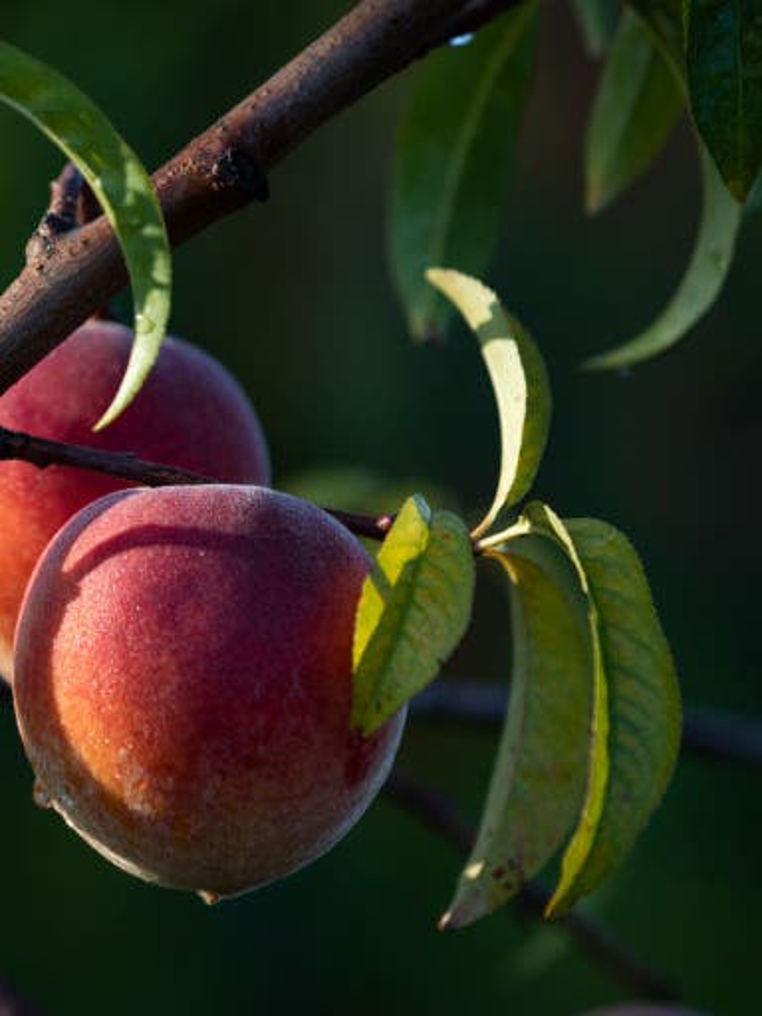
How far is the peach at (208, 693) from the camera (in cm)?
156.9
